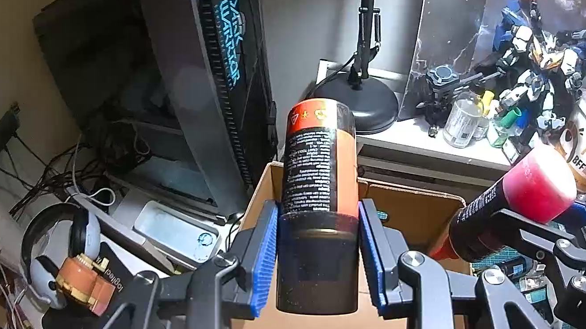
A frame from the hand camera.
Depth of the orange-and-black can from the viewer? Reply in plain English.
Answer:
Looks like 9.6 centimeters.
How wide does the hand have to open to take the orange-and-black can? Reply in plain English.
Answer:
About 3.0 centimeters, judging by the image.
